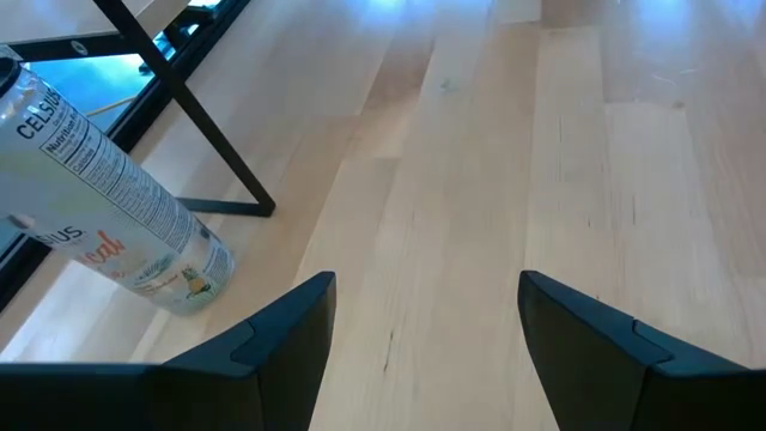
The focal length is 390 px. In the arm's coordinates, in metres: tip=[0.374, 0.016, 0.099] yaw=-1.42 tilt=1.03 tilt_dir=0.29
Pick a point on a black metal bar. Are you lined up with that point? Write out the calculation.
Black metal bar: at (251, 181)
Going straight down, the gripper lands at: (455, 387)
Offset right in the image ≈ -0.120 m
Offset up in the image ≈ 0.130 m
Image right, in the arm's axes = (cos(yaw), sin(yaw)) = (cos(-1.42), sin(-1.42)) = (0.150, -0.989)
Image up, in the arm's axes = (-sin(yaw), cos(yaw)) = (0.989, 0.150)
Move = offset right × image right + offset up × image up = -0.120 × (0.150, -0.989) + 0.130 × (0.989, 0.150) = (0.111, 0.138) m
Target = tip + move = (0.374, 0.016) + (0.111, 0.138) = (0.485, 0.154) m
Distance to move = √(0.111² + 0.138²) = 0.177 m
Lined up (within 0.02 m)? 0.177 ≥ 0.02, so no
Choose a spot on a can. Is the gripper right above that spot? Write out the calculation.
Can: at (84, 199)
Going straight down, the gripper lands at: (455, 387)
Offset right in the image ≈ -0.149 m
Offset up in the image ≈ 0.061 m
Image right, in the arm's axes = (cos(yaw), sin(yaw)) = (cos(-1.42), sin(-1.42)) = (0.150, -0.989)
Image up, in the arm's axes = (-sin(yaw), cos(yaw)) = (0.989, 0.150)
Move = offset right × image right + offset up × image up = -0.149 × (0.150, -0.989) + 0.061 × (0.989, 0.150) = (0.038, 0.157) m
Target = tip + move = (0.374, 0.016) + (0.038, 0.157) = (0.412, 0.173) m
Distance to move = √(0.038² + 0.157²) = 0.162 m
Lined up (within 0.02 m)? 0.162 ≥ 0.02, so no
